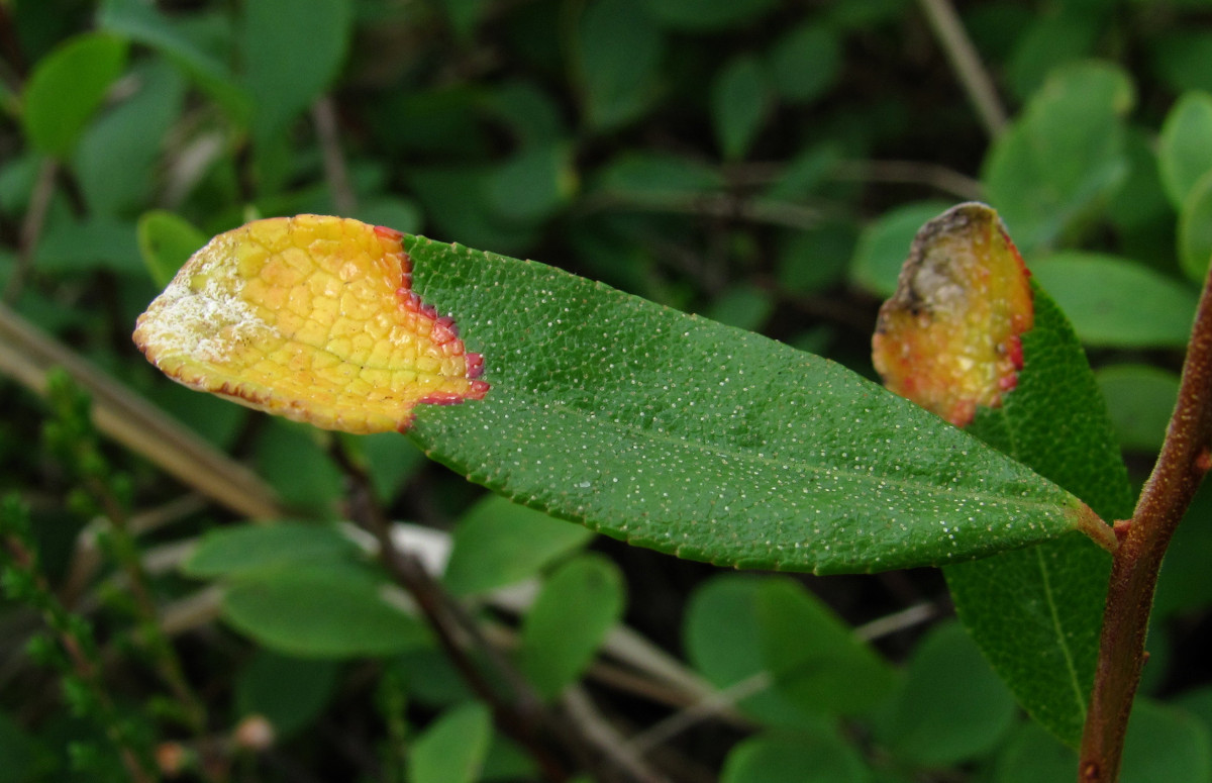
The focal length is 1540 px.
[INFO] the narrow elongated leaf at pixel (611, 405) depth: 0.055 meters
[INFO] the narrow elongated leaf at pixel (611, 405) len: 0.034 meters
